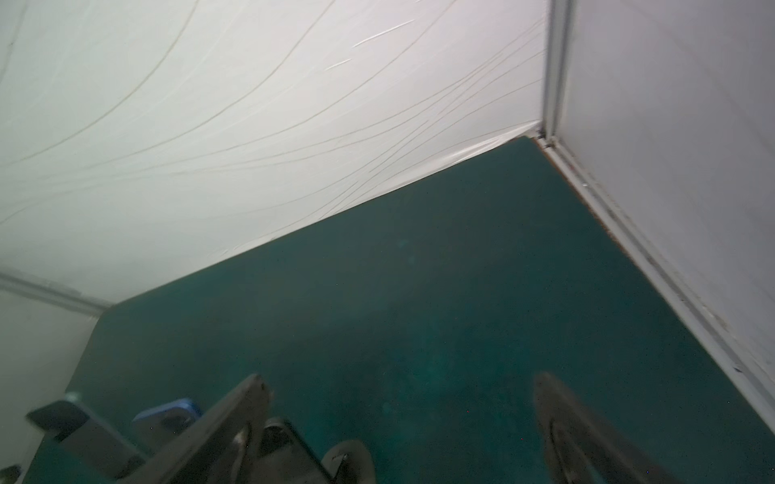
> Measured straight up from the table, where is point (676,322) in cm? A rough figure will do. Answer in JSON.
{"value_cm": 0}
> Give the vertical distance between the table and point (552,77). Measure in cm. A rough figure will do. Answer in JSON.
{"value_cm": 9}
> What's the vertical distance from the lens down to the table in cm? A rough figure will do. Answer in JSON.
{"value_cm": 41}
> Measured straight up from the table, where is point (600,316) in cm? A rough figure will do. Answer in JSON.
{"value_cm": 0}
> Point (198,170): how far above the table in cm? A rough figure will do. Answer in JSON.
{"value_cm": 20}
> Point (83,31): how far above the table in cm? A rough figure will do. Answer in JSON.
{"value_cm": 40}
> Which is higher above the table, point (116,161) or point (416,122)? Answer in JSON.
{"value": "point (116,161)"}
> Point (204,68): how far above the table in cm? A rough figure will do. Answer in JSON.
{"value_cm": 32}
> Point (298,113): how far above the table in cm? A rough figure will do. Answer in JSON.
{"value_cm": 21}
